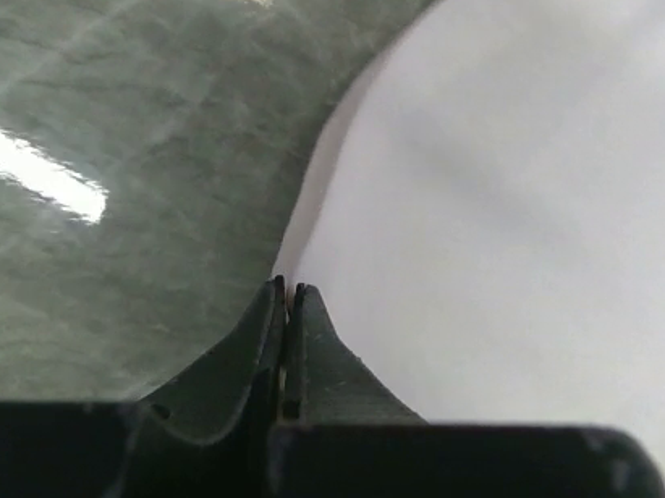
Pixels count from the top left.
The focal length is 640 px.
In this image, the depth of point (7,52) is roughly 6.8in.
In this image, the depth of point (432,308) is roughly 8.7in.
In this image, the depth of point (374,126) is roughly 7.8in.
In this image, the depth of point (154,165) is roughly 7.6in.
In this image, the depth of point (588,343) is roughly 9.6in.
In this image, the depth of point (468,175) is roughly 8.3in.
